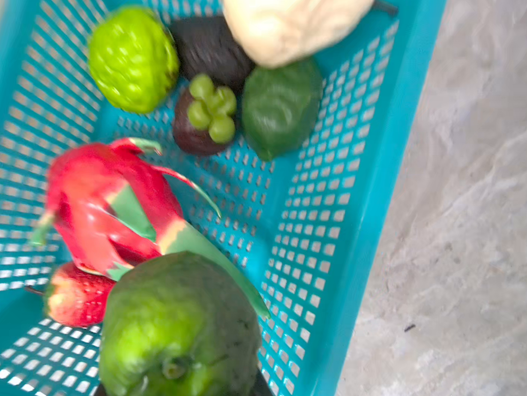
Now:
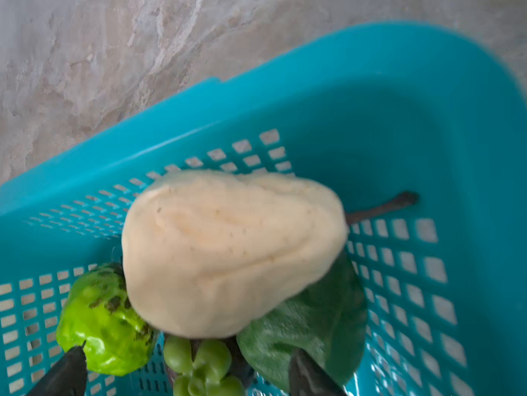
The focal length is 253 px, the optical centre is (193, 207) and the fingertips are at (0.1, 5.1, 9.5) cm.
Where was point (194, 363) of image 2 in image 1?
[217, 96]
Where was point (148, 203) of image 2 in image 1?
out of view
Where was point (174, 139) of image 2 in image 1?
out of view
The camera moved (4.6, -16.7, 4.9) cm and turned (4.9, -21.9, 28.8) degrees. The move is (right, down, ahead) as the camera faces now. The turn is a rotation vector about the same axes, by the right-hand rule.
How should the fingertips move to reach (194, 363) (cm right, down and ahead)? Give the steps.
Match in image 1: (217, 96)
Lens distortion: small
With the camera's turn undone = (217, 96) rotated by (-4.9, 21.9, -28.8) degrees = (260, 92)
Shift in y = 92 - 363 = -271 px
Pixels from centre = 92 - 207 = -115 px
Depth = (focal length * move down - pixels from centre * move ahead) / shift = (253 * (-16.7) - (-115) * 4.9) / (-271) = (-4225.1 - (-563.5)) / (-271) = -3661.6 / (-271) = 13.5 cm
Right of the camera: about 0.1 cm
Down from the camera: about 7.7 cm
Offset = (right, down, depth) - fingertips = (0.1, 7.7, 13.5) - (0.1, 5.1, 9.5) = (0.0, 2.6, 4.0) cm
Between the fingers? no
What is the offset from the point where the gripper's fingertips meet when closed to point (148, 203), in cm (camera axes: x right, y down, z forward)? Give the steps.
Match in image 1: out of view, so can't triangulate
Depth: about 9.7 cm
Right of the camera = (x - centre x) * depth / focal length = (148 - 193) * 9.7 / 253 = -1.7 cm
Down from the camera = (y - centre y) * depth / focal length = (203 - 207) * 9.7 / 253 = -0.2 cm
Offset = (right, down, depth) - fingertips = (-1.7, -0.2, 9.7) - (0.1, 5.1, 9.5) = (-1.8, -5.3, 0.2) cm
Between the fingers? no
